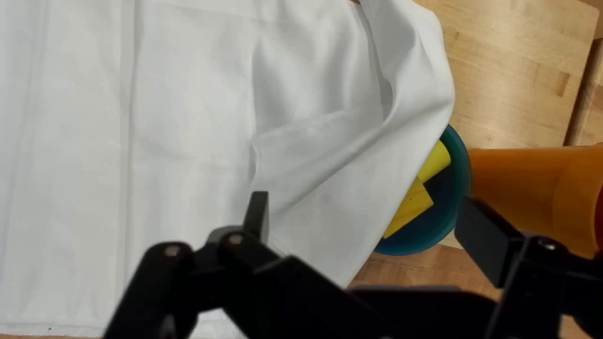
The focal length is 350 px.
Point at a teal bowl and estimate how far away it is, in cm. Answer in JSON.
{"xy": [424, 232], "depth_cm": 29.6}
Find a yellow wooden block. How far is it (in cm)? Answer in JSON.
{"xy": [417, 201], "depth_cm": 27.2}
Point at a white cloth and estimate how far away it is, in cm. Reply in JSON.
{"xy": [185, 102], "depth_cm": 29.3}
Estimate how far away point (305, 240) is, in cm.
27.0
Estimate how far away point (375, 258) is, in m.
0.345
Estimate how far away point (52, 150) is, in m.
0.278
